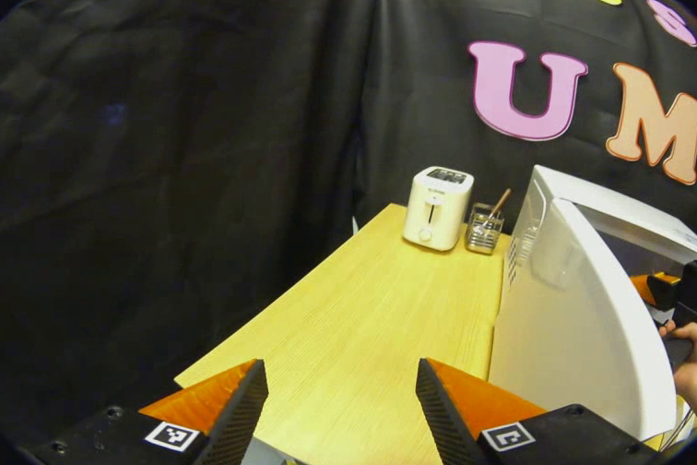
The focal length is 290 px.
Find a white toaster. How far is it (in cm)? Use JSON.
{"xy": [438, 208], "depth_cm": 57.9}
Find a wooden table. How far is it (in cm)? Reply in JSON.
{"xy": [354, 341], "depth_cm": 36.3}
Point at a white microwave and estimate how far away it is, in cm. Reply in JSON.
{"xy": [566, 332], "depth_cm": 16.7}
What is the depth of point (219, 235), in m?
0.459
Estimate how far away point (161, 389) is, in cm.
38.9
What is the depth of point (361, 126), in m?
0.823
